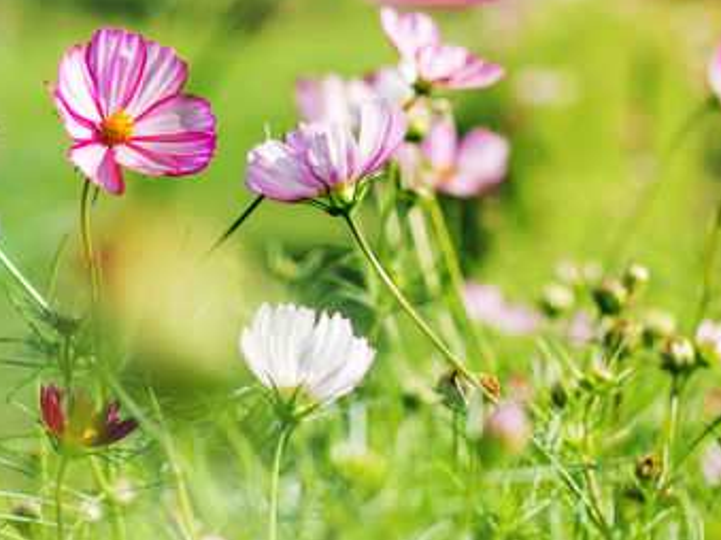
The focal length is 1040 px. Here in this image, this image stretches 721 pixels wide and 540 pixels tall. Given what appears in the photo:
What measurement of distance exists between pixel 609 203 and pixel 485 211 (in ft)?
3.87

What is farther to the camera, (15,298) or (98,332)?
(15,298)

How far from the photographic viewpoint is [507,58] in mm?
2420

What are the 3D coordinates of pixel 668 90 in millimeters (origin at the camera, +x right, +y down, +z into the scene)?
(701, -411, 2367)

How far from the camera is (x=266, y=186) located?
1.11ft

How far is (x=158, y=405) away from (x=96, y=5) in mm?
146

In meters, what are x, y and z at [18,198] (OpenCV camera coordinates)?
(-0.84, -0.18, 2.53)

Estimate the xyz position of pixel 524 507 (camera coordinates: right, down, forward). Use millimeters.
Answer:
(66, 96, 438)

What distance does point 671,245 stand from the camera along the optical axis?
1.03 metres

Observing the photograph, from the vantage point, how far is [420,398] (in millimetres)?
486

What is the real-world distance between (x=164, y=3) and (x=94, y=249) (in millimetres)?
113

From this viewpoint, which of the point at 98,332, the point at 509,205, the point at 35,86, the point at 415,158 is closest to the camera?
the point at 98,332

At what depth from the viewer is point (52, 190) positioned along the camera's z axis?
2700mm

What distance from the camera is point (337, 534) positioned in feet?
1.36

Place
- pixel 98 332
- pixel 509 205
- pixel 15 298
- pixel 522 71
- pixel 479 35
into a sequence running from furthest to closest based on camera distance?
pixel 479 35 → pixel 522 71 → pixel 509 205 → pixel 15 298 → pixel 98 332

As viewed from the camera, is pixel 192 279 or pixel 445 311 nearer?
pixel 192 279

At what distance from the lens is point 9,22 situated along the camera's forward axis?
4.94m

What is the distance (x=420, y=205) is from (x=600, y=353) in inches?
4.1

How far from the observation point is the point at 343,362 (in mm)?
347

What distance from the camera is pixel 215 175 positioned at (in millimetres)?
2624

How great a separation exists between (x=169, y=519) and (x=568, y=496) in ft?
0.55

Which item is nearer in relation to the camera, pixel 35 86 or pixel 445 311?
pixel 445 311

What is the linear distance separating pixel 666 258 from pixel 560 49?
1861mm
